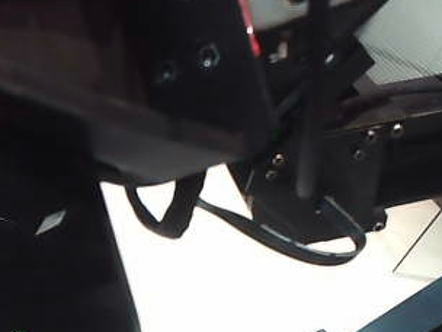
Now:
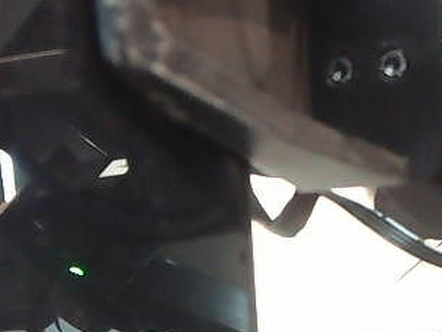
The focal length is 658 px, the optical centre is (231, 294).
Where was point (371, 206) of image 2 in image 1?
[248, 215]
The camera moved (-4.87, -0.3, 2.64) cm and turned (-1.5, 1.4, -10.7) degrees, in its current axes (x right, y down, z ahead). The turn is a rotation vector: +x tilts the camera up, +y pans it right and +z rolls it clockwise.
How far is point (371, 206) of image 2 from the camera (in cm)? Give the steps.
Same point in image 1: (248, 215)
Lens distortion: small
With the camera's turn undone = (248, 215) rotated by (1.5, -1.4, 10.7) degrees = (248, 201)
Disparity in x = 248 - 371 = -123 px
Pixels from centre = 248 - 231 = 17 px
Depth = (focal length * move right - pixels from centre * move ahead) / disparity = (658 * (-4.87) - 17 * 2.64) / (-123) = (-3204.46 - 44.88) / (-123) = -3249.34 / (-123) = 26.4 cm
